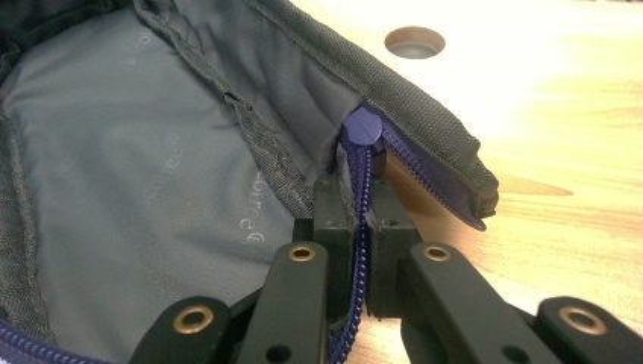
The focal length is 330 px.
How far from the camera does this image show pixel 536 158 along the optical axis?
19.4cm

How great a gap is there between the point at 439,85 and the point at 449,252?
0.644 feet

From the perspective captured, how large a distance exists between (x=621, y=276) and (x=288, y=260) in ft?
0.56

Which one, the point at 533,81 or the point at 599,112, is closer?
the point at 599,112

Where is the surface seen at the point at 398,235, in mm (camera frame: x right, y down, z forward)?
(17, 12, 74)

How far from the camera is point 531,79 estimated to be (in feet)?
0.76

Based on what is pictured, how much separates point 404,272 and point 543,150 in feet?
0.57

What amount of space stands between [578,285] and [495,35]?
20.2 centimetres

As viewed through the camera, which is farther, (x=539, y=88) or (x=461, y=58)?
(x=461, y=58)

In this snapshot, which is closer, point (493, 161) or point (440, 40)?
point (493, 161)

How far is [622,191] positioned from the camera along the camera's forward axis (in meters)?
0.18

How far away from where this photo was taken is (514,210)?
0.18m

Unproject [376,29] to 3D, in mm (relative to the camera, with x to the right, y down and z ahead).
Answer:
(48, -131, 283)

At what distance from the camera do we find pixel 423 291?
0.201ft

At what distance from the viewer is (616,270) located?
154 millimetres

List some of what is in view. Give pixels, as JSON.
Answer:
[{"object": "blue zip slider", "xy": [363, 131]}]

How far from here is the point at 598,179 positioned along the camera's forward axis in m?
0.18

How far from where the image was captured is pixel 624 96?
0.710ft
